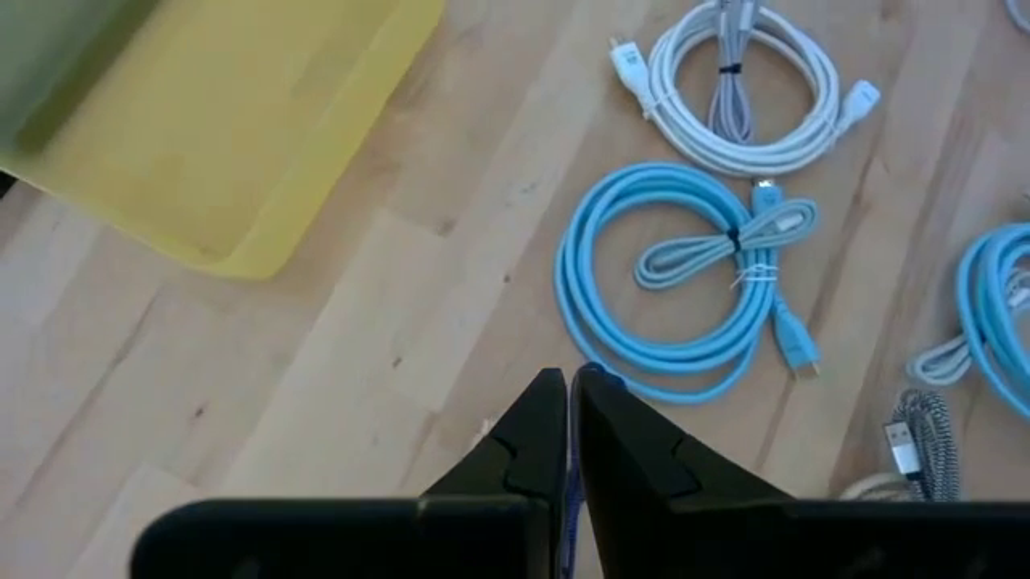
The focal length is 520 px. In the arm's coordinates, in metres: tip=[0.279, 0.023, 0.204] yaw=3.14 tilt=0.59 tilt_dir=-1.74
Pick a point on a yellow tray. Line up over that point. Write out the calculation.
Yellow tray: pixel (205, 143)
Spot straight below the gripper: (500, 408)
Offset right in the image ≈ -0.185 m
Offset up in the image ≈ 0.159 m
Image right, in the arm's axes = (cos(yaw), sin(yaw)) = (cos(3.14), sin(3.14)) = (-1.000, 0.002)
Image up, in the arm's axes = (-sin(yaw), cos(yaw)) = (-0.002, -1.000)
Move = offset right × image right + offset up × image up = -0.185 × (-1.000, 0.002) + 0.159 × (-0.002, -1.000) = (0.185, -0.159) m
New position = tip + move = (0.279, 0.023) + (0.185, -0.159) = (0.464, -0.136) m
Length of the move = √(0.185² + (-0.159)²) = 0.244 m
Already lined up (within 0.02 m)? 0.244 ≥ 0.02, so no
